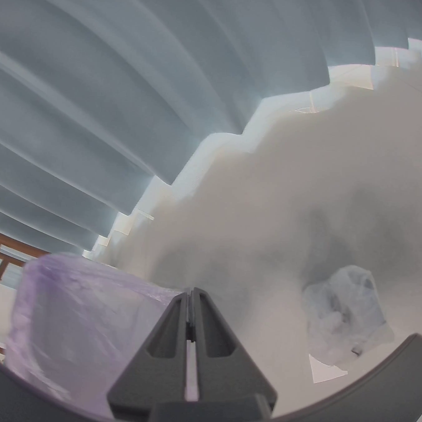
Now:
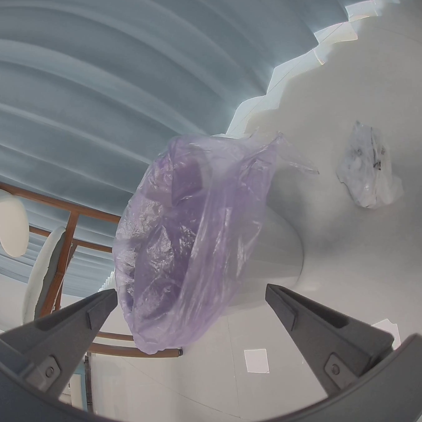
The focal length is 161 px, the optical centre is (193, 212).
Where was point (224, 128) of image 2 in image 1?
[179, 165]
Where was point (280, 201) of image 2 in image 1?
[221, 300]
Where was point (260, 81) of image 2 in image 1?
[240, 114]
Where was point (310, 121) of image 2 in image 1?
[290, 196]
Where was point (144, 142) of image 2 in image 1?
[79, 165]
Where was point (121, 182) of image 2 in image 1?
[53, 204]
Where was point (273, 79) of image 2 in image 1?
[257, 114]
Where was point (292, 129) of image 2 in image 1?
[263, 198]
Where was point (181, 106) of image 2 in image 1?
[126, 130]
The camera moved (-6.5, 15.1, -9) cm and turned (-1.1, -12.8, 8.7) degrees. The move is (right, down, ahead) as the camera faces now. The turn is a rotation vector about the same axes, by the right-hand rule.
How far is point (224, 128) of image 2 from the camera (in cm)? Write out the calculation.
In image 1: (179, 165)
Lens distortion: too large to triangulate
Estimated depth ≈ 50.7 cm
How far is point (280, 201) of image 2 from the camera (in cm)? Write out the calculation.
In image 1: (221, 300)
Lens distortion: too large to triangulate
Estimated depth ≈ 31.6 cm
